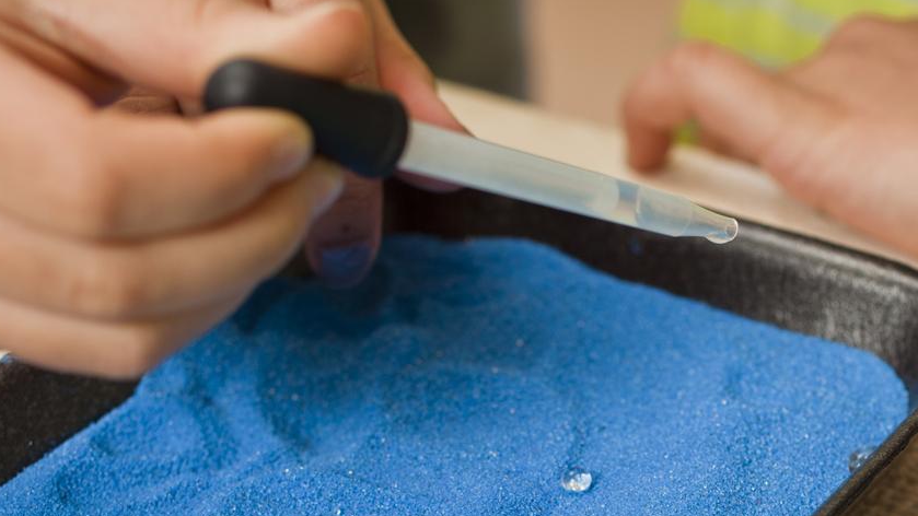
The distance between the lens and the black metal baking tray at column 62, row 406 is 14.9 inches.
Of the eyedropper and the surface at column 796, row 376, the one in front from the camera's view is the eyedropper.
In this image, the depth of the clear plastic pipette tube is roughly 13.8 inches.
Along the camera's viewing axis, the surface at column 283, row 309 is 15.9 inches out.
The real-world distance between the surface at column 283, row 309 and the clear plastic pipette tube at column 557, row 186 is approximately 2.9 inches.
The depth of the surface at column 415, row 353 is 15.5 inches.
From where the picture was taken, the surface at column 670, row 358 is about 15.5 inches away.
